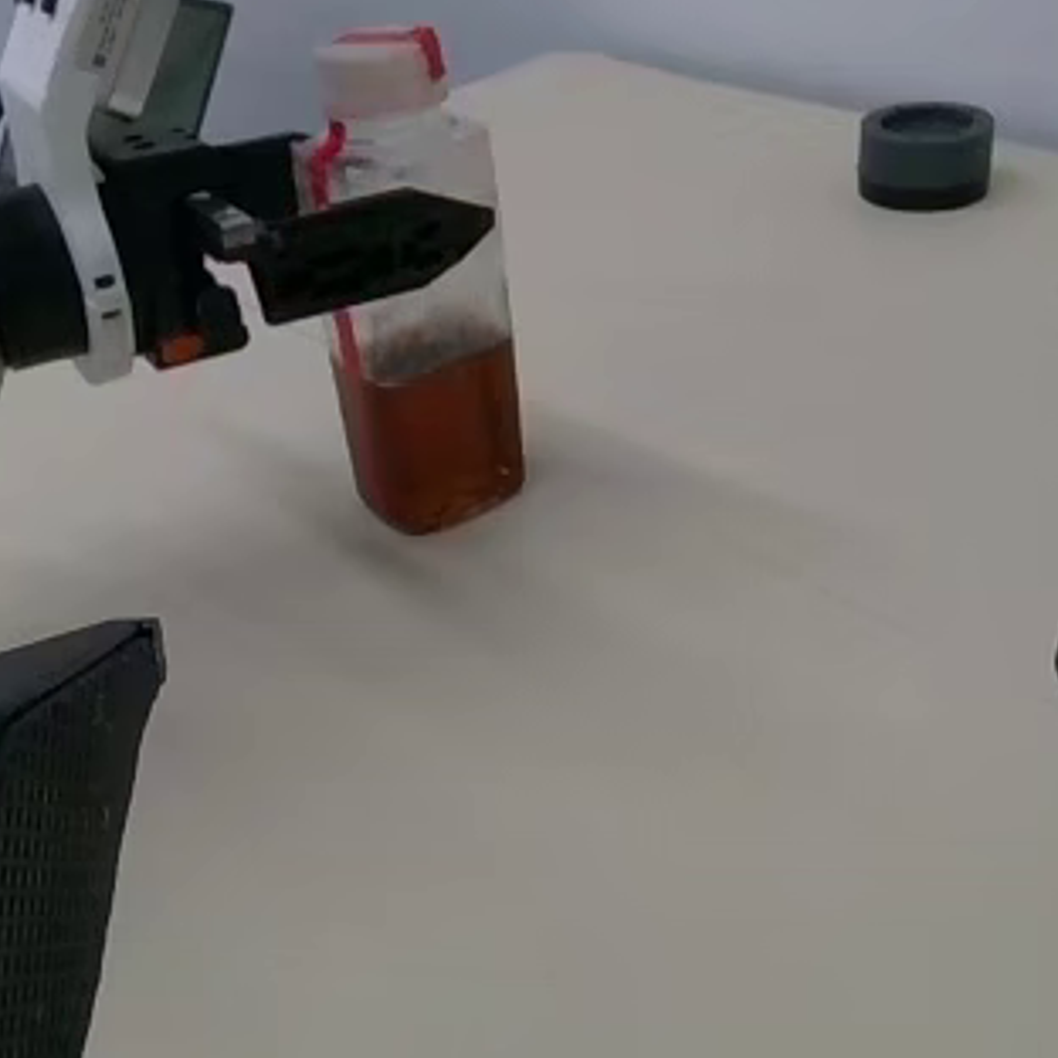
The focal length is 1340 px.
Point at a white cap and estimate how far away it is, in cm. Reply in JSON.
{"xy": [378, 69], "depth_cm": 35.9}
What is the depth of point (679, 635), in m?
0.396
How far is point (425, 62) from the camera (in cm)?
36.4
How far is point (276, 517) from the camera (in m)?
0.471
